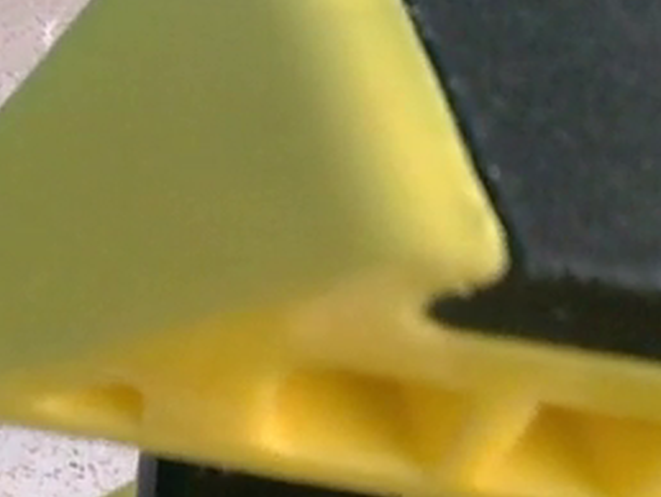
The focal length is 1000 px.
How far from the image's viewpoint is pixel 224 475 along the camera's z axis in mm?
67

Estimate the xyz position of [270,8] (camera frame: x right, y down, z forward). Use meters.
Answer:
(-0.003, -0.013, 0.053)

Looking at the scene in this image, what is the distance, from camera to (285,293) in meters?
0.047

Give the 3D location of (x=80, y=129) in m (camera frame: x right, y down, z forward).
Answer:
(-0.015, -0.007, 0.059)

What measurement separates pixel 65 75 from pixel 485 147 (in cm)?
3.0

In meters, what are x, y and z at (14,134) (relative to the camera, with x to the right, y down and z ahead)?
(-0.020, -0.007, 0.063)

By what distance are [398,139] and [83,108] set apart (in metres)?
0.023

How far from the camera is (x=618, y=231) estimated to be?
44 mm

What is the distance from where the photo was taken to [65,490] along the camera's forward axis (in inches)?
15.45

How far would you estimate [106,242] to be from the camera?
54mm

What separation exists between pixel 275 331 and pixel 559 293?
0.045 feet

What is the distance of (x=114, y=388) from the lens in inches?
2.18

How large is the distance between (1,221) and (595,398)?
36 mm

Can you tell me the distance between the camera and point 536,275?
43 millimetres

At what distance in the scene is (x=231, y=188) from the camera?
0.050 meters

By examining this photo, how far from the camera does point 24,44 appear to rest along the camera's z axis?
1.978ft
